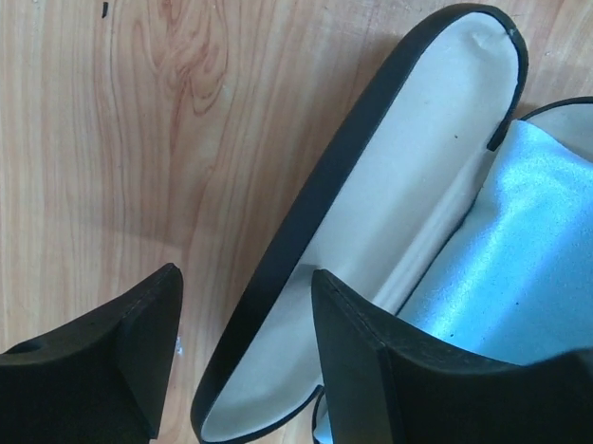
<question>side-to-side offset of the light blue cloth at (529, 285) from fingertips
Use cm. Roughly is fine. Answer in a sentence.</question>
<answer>Centering the tool tip on the light blue cloth at (529, 285) calls for a sideways translation of 9 cm to the right.</answer>
